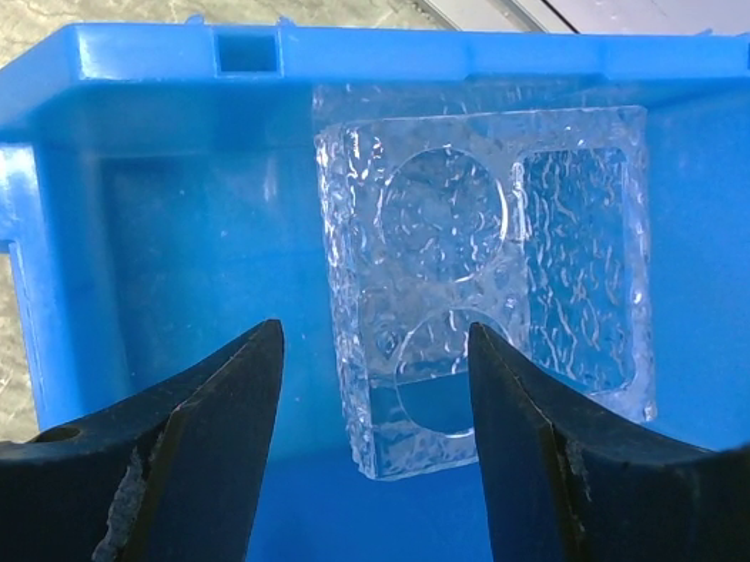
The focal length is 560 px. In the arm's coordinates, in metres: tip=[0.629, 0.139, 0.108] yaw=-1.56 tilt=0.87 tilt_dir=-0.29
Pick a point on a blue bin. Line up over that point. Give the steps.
Blue bin: at (149, 113)
Going straight down, the gripper lands at: (368, 335)
Error right in the picture ≈ -0.054 m
Error up in the picture ≈ 0.056 m
Picture right, in the arm's axes = (cos(yaw), sin(yaw)) = (cos(-1.56), sin(-1.56)) = (0.011, -1.000)
Picture up, in the arm's axes = (-sin(yaw), cos(yaw)) = (1.000, 0.011)
Move = error right × picture right + error up × picture up = -0.054 × (0.011, -1.000) + 0.056 × (1.000, 0.011) = (0.055, 0.055) m
New position = tip + move = (0.629, 0.139) + (0.055, 0.055) = (0.684, 0.194) m
Length of the move = √(0.055² + 0.055²) = 0.078 m
Lined up before moving (within 0.02 m)? 0.078 ≥ 0.02, so no
